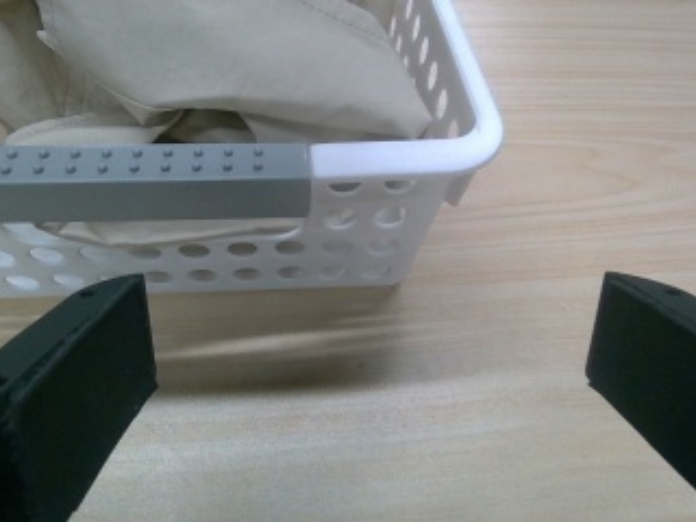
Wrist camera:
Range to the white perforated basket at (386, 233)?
Approximately 14.1 cm
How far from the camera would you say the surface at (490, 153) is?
Approximately 10.8 cm
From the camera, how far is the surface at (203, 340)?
Approximately 15.7 cm
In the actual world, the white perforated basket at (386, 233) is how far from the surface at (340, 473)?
Approximately 7.1 cm
